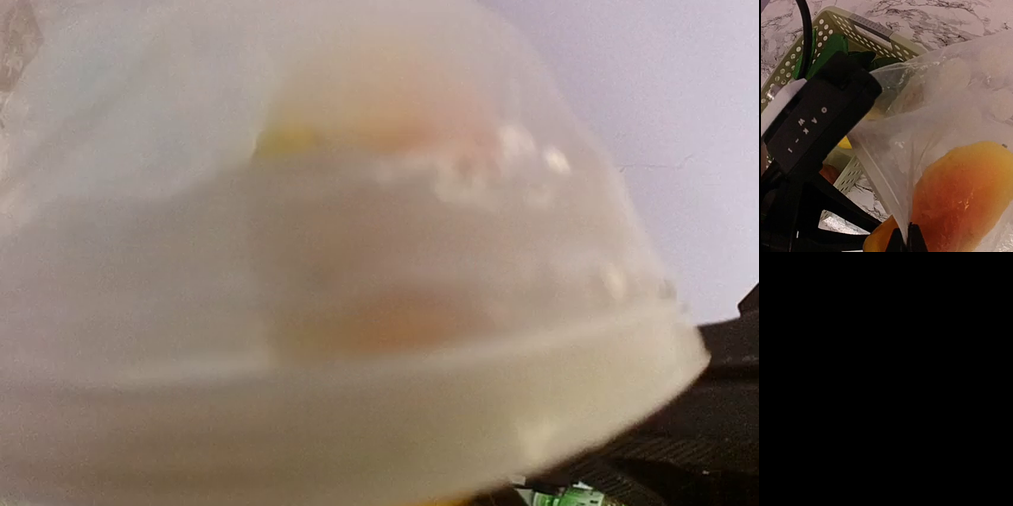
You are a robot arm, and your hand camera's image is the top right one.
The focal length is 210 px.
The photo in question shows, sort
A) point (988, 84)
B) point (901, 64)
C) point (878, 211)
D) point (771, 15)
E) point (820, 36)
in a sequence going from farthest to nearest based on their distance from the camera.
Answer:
1. point (771, 15)
2. point (820, 36)
3. point (878, 211)
4. point (988, 84)
5. point (901, 64)

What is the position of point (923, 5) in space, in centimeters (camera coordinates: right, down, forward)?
(6.6, -22.8, 34.0)

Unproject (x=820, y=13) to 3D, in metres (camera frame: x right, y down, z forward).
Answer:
(-0.110, -0.184, 0.294)

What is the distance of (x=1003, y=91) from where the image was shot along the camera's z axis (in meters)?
0.265

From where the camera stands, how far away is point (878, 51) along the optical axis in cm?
31.8

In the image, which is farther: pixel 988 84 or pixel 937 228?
pixel 988 84

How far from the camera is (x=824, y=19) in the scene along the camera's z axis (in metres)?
0.307

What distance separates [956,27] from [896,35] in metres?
0.137

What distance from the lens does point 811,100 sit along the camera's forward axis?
67 millimetres

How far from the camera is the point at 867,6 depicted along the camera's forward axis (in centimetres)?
37.3

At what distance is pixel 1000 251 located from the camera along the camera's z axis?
19.8 centimetres

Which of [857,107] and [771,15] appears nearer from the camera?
[857,107]

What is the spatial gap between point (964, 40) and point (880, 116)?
200 millimetres

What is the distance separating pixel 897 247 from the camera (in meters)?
0.072

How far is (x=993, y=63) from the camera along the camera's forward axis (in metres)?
0.275

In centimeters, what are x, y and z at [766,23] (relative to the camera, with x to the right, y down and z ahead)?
(-34.4, -28.9, 46.8)

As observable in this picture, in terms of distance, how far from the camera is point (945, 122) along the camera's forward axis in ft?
0.728

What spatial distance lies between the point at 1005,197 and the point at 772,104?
0.130 m

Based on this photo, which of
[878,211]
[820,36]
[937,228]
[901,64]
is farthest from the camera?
[820,36]

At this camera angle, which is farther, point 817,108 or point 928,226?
point 928,226

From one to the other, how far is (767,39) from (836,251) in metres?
0.544

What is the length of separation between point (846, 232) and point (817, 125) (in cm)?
28.9

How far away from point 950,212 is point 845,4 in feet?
1.458
